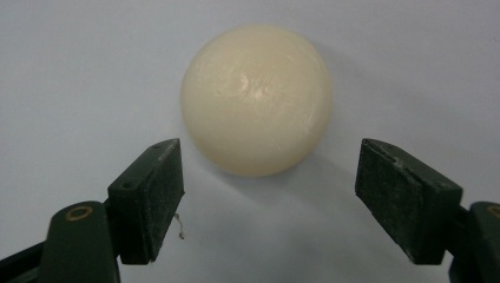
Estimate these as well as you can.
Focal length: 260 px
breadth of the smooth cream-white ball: 62 mm.
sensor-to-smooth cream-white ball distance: 100 mm.
